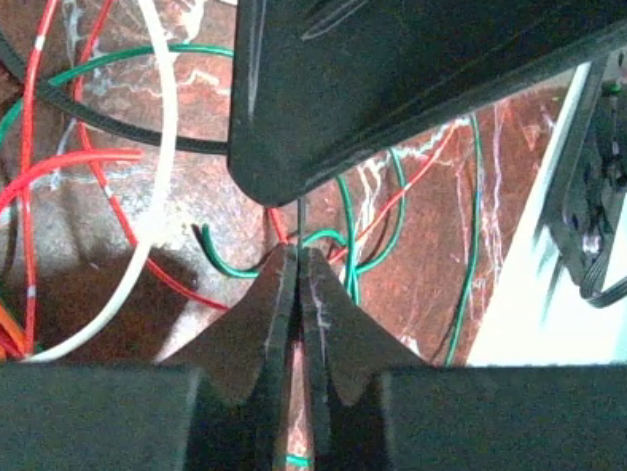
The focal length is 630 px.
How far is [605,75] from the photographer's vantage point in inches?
14.47

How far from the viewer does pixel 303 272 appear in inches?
4.95

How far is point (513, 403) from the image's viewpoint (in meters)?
0.034

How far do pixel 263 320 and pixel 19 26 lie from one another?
82 millimetres

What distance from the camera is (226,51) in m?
0.163

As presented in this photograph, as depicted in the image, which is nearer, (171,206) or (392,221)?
(171,206)

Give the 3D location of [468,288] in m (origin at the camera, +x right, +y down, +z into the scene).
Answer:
(0.063, 0.021, 0.259)

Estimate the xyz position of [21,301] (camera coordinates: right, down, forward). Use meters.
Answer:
(-0.059, 0.013, 0.125)

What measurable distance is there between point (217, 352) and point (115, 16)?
92 millimetres

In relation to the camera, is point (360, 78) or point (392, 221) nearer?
point (360, 78)

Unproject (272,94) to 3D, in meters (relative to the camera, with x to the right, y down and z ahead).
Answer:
(-0.007, -0.023, 0.102)

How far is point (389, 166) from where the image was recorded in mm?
219

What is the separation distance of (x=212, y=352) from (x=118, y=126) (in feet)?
0.213

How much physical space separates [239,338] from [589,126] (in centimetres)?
30.5

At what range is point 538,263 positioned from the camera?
1.014ft

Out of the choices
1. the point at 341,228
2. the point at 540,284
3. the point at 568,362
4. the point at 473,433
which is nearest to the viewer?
the point at 473,433

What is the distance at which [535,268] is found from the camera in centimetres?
30.6

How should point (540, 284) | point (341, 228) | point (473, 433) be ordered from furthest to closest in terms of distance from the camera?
point (540, 284), point (341, 228), point (473, 433)

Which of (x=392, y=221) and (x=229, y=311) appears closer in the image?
(x=229, y=311)

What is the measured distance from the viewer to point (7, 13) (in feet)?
0.401

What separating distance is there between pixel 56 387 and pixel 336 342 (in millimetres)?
59

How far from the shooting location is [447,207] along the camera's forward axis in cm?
24.8

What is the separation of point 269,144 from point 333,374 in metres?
0.046
